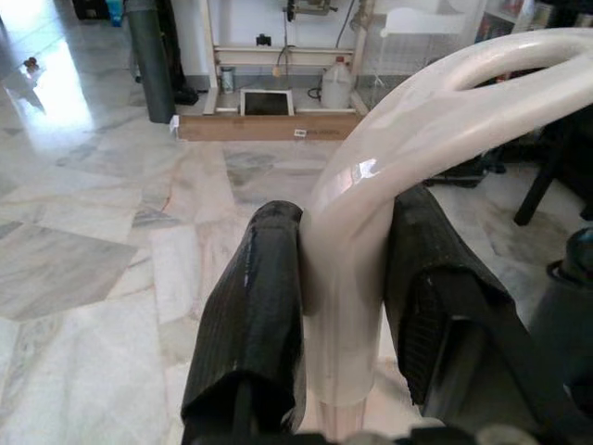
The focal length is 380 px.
how far away is the spot at pixel <48, 381> from the spot at pixel <356, 247>
Give it in m.
Answer: Approx. 0.948m.
What's the spatial distance between the spot at pixel <116, 366> and the spot at pixel <139, 296>? Give it in m.
Answer: Approx. 0.189m.
Is the camera closer to the spot at pixel <356, 247> than to the spot at pixel <19, 200>?
Answer: Yes.
Estimate how far from the lens the spot at pixel <318, 273> is. Give it in m.
Answer: Approx. 0.077m.
I'm trying to figure out if the spot at pixel <116, 366> or the spot at pixel <529, 431> is closer to the camera. Which?
Answer: The spot at pixel <529, 431>.
Estimate the distance from the camera to the spot at pixel <139, 296>. Give it in m.
Answer: Approx. 0.955m.
